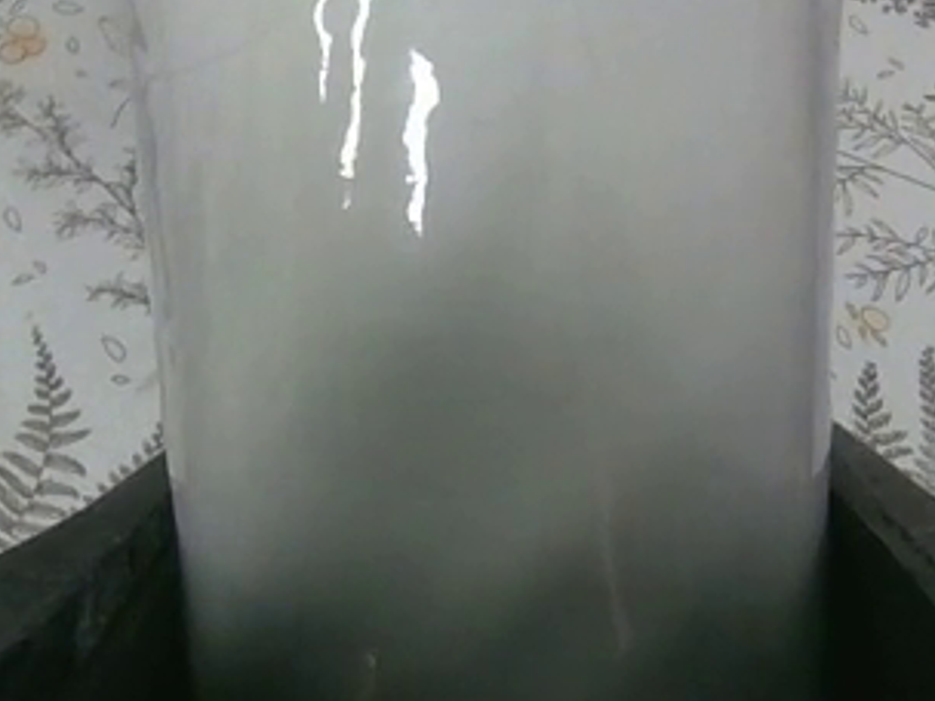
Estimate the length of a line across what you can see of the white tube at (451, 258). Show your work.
True span ~ 5.0 cm
Opposite edges: (155, 258), (828, 258)
Span in pixels = 828 - 155 = 673 px
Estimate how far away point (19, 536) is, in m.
0.33
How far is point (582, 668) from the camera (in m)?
0.09
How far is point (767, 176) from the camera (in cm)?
9.5
